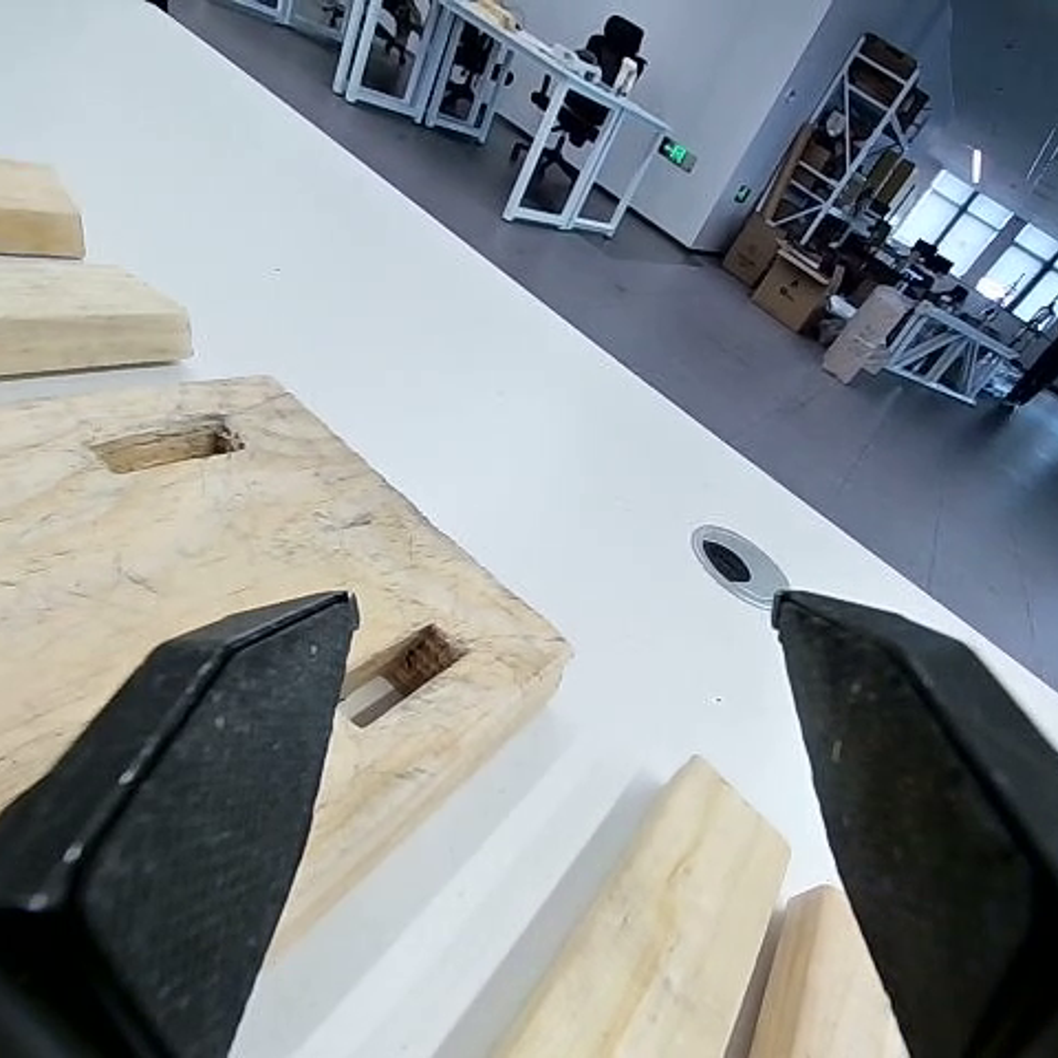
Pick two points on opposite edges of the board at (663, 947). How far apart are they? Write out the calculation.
Physical size ~ 3.7 cm
Edges: (595, 904), (744, 998)
Size in the image = sqrt((744 - 595)**2 + (998 - 904)**2) = 176 px
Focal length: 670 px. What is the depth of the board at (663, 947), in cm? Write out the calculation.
Depth = focal length * physical size / size in the image = 670 * 3.7 / 176 = 14.1 cm
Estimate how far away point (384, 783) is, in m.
0.140
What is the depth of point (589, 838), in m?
0.181
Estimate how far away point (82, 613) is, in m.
0.130
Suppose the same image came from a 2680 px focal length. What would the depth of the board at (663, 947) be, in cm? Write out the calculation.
Depth = focal length * physical size / size in the image = 2680 * 3.7 / 176 = 56.3 cm
